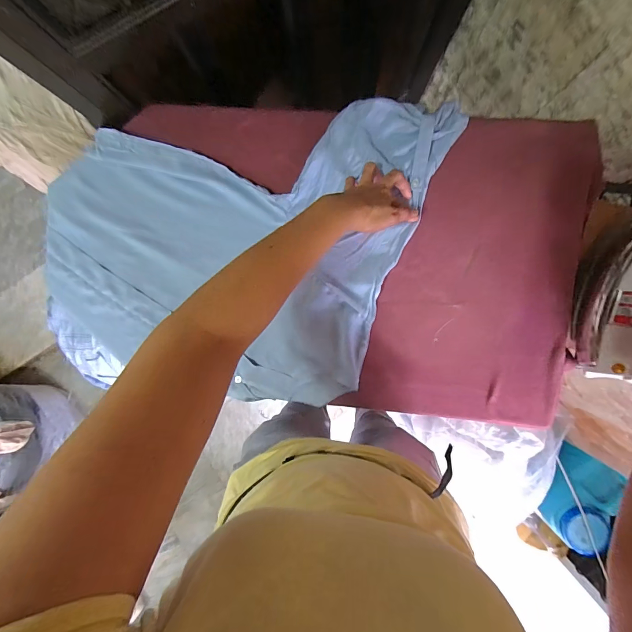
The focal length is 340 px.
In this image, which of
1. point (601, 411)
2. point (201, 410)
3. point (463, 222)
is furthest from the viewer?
point (601, 411)

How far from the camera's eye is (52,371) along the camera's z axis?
1511 millimetres

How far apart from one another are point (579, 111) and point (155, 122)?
72.3cm

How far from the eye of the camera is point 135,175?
0.534 metres

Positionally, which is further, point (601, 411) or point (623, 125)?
point (601, 411)

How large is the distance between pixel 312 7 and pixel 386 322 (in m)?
0.655

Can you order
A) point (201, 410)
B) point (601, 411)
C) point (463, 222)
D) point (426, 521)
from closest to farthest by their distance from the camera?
point (201, 410), point (426, 521), point (463, 222), point (601, 411)

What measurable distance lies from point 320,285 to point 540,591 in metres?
1.382

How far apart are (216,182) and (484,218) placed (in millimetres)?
412

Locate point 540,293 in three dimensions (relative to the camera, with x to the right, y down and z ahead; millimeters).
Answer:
(341, -34, 512)

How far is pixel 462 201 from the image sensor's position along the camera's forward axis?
1.687ft

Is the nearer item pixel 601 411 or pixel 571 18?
pixel 571 18

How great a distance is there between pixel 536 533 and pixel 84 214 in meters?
1.606

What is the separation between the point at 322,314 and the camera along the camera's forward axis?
0.539 meters

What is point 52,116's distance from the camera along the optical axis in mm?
800

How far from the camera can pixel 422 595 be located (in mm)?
220

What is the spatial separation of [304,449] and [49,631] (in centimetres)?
36.6

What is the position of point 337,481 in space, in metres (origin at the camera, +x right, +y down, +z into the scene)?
(0.023, 0.177, 0.361)

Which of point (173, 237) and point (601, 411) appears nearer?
point (173, 237)

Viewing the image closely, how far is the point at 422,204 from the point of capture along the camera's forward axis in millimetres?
517

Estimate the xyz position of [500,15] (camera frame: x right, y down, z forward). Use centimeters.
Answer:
(34.4, -56.0, 63.0)

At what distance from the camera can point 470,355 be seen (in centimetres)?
53.6

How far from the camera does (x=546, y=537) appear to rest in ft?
3.802
